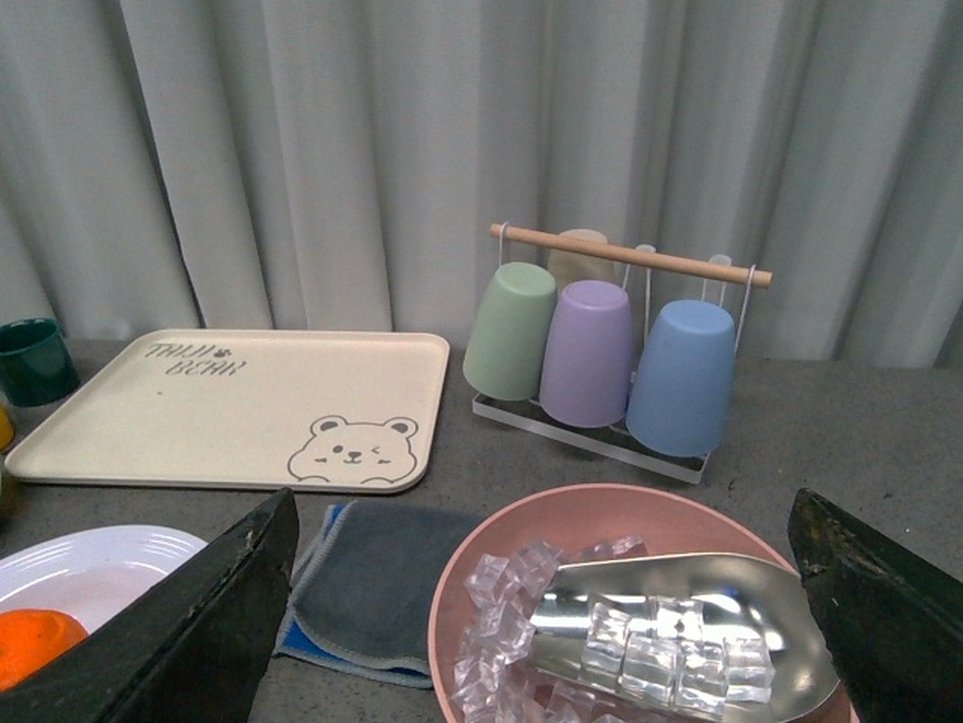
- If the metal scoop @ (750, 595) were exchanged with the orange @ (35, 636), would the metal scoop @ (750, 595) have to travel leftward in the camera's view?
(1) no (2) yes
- 2
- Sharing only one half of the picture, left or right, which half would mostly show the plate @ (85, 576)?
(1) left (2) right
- 1
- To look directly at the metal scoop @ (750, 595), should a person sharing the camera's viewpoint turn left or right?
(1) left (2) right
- 2
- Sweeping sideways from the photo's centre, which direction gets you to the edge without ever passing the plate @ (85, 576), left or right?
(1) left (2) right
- 2
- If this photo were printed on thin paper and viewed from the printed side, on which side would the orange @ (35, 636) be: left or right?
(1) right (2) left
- 2
